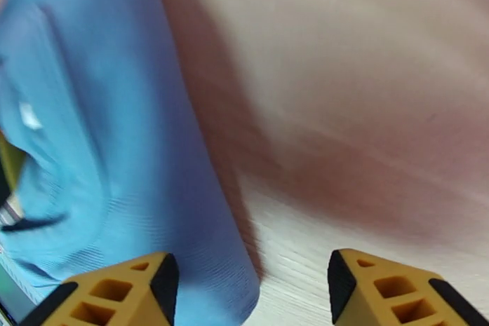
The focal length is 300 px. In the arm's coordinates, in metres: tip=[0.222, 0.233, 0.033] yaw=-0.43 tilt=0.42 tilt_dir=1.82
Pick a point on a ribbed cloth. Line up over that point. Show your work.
Ribbed cloth: pixel (119, 184)
Spot straight below the gripper: (274, 223)
Gap right in the image: about -0.051 m
Gap up in the image: about 0.025 m
Image right, in the arm's axes = (cos(yaw), sin(yaw)) = (cos(-0.43), sin(-0.43)) = (0.909, -0.417)
Image up, in the arm's axes = (-sin(yaw), cos(yaw)) = (0.417, 0.909)
Move = gap right * image right + gap up * image up = -0.051 * (0.909, -0.417) + 0.025 * (0.417, 0.909) = (-0.036, 0.044) m
Target = tip + move = (0.222, 0.233) + (-0.036, 0.044) = (0.186, 0.277) m
Length of the move = sqrt((-0.036)^2 + 0.044^2) = 0.057 m
Already lined up (within 0.02 m)? 0.057 >= 0.02, so no
